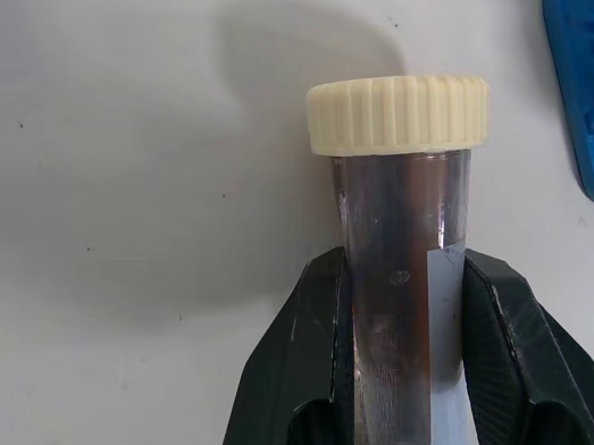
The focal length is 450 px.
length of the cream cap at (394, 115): 1.3 inches
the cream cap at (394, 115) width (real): 0.5 inches
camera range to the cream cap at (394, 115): 2.9 inches
